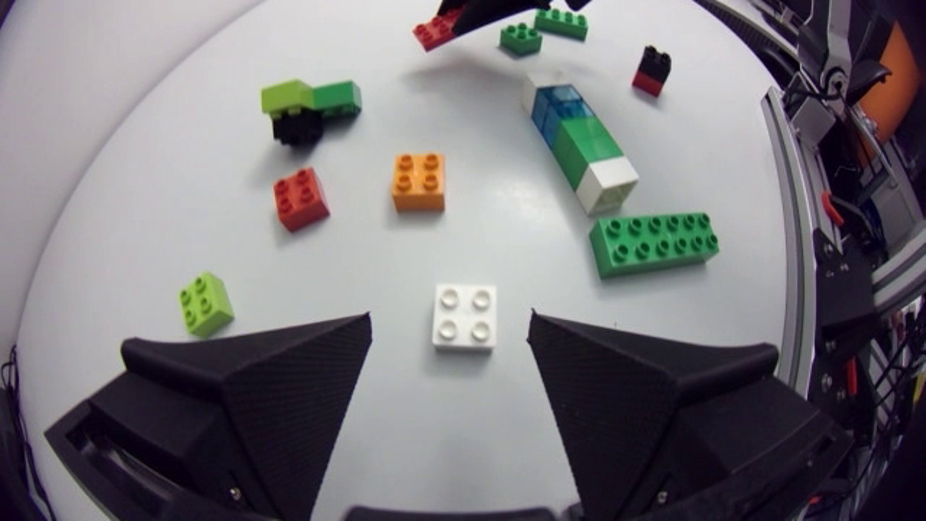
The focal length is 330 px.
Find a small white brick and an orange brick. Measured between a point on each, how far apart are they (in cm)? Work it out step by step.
Small white brick: at (465, 303), depth ≈ 16.2 cm
Orange brick: at (415, 178), depth ≈ 19.9 cm
Gap in the image plane ≈ 7.4 cm
Depth gap = 19.9 − 16.2 = 3.7 cm
Total distance = √(gap in the image plane² + depth gap²) = √(7.4² + 3.7²) = 8.3 cm
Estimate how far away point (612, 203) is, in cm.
19.9
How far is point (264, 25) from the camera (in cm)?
38.5
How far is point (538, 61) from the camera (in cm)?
28.8
